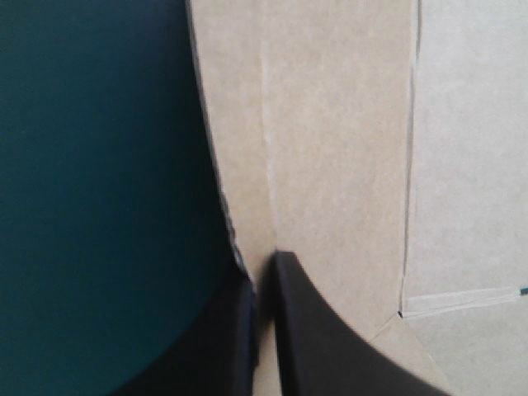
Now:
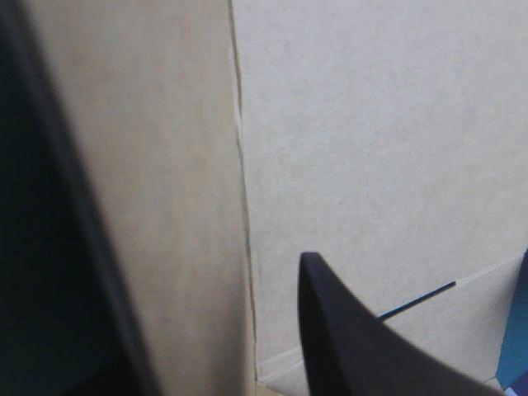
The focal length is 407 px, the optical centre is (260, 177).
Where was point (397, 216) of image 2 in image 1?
out of view
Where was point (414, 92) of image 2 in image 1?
out of view
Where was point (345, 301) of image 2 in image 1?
on the gripper
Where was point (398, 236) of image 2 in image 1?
out of view
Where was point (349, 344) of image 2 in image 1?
on the gripper
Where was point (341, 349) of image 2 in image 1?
on the gripper
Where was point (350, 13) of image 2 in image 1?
out of view
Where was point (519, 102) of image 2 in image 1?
out of view
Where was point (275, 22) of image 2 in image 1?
out of view
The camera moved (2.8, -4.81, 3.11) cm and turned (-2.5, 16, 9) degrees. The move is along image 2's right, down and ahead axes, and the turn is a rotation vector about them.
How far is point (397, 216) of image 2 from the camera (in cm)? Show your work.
In image 1: out of view, so can't triangulate
Estimated depth ≈ 18.8 cm
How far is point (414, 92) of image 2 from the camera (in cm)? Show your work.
In image 1: out of view, so can't triangulate
Estimated depth ≈ 16.8 cm
